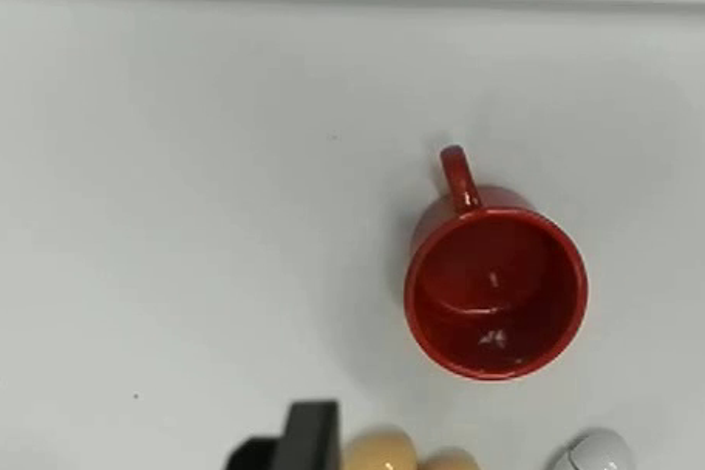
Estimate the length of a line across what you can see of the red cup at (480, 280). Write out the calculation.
Real size: about 9.9 cm
Edge pixels: (415, 228), (563, 347)
Size in the image = sqrt((563 - 415)^2 + (347 - 228)^2) = 190 px
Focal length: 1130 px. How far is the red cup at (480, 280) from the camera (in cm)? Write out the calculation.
Depth = focal length * real size / size in the image = 1130 * 9.9 / 190 = 58.9 cm
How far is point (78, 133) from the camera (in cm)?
61.8
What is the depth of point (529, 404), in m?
0.670
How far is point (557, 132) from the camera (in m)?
0.618
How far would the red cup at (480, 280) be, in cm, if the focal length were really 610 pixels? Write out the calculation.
Depth = focal length * real size / size in the image = 610 * 9.9 / 190 = 31.8 cm
